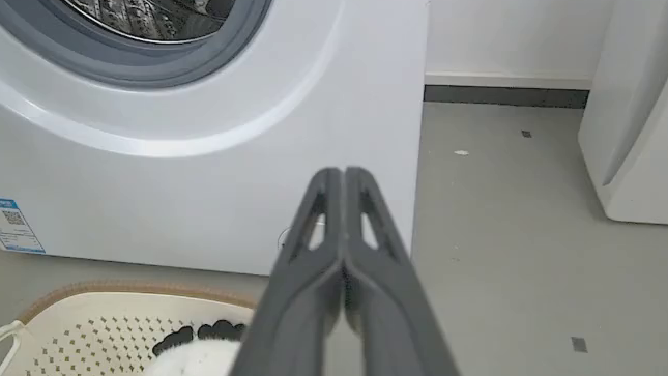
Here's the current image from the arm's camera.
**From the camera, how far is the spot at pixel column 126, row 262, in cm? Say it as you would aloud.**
seventy-four centimetres

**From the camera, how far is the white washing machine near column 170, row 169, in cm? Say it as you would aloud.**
sixty centimetres

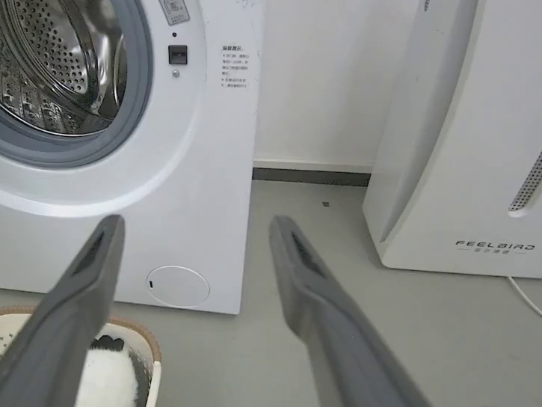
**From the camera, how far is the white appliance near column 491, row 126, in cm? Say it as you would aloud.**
sixty-four centimetres

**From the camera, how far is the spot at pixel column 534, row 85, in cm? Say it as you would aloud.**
sixty centimetres

